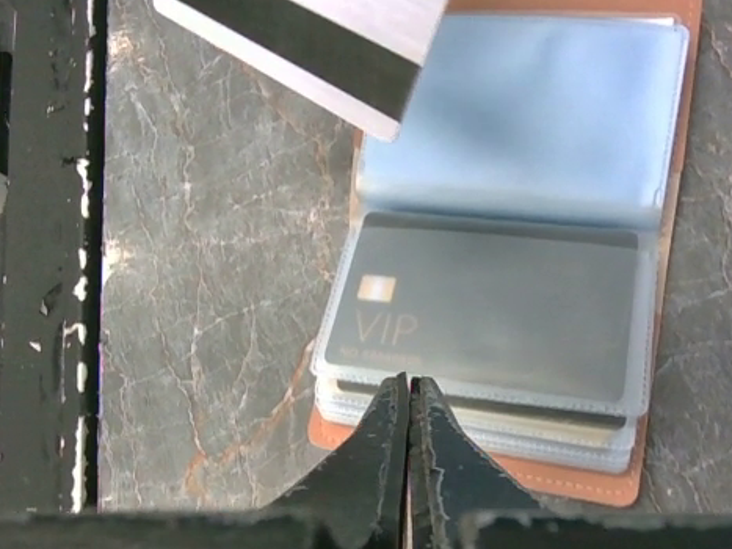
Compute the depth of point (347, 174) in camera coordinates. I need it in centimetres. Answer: Close to 24.2 centimetres.
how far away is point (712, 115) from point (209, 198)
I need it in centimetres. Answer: Estimated: 17.5 centimetres.
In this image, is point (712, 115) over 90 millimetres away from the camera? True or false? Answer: True
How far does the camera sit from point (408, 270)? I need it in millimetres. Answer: It's 208 millimetres away.
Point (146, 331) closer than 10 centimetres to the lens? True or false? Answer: False
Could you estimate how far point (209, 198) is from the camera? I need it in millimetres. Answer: I'd estimate 259 millimetres.
